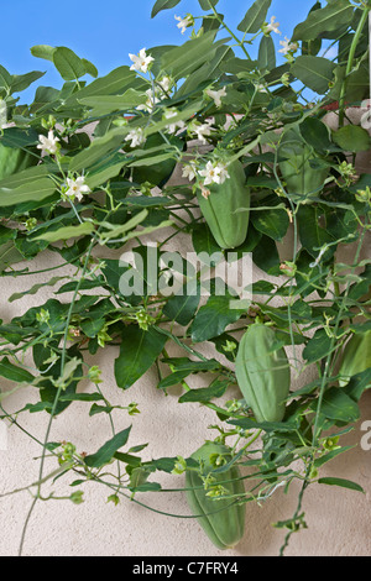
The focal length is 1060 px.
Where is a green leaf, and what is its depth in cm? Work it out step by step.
Pixel: (114, 101)
Opposite edges: (82, 104), (146, 98)
Size in the image = √((146 − 82)² + (104 − 98)²) = 64 px
Real size ≈ 6.0 cm
Distance from the camera = focal length × real size ÷ size in the image = 1060 × 6.0 ÷ 64 = 99.4 cm
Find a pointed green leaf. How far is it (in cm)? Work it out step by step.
Pixel: (137, 354)
Opposite edges: (119, 386), (152, 328)
Size in the image = √((152 − 119)² + (386 − 328)²) = 67 px
Real size ≈ 6.9 cm
Distance from the camera = focal length × real size ÷ size in the image = 1060 × 6.9 ÷ 67 = 109.2 cm
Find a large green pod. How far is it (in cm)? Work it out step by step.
Pixel: (217, 509)
Opposite edges: (205, 443), (228, 548)
Size in the image = √((228 − 205)² + (548 − 443)²) = 107 px
Real size ≈ 10.7 cm
Distance from the camera = focal length × real size ÷ size in the image = 1060 × 10.7 ÷ 107 = 106.0 cm
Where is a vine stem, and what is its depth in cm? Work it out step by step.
Pixel: (58, 390)
Opposite edges: (19, 555), (95, 234)
Size in the image = √((95 − 19)² + (555 − 234)²) = 330 px
Real size ≈ 29.9 cm
Distance from the camera = focal length × real size ÷ size in the image = 1060 × 29.9 ÷ 330 = 96.0 cm
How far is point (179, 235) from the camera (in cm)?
115.9
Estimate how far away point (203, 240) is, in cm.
110.7
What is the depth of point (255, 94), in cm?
108.2
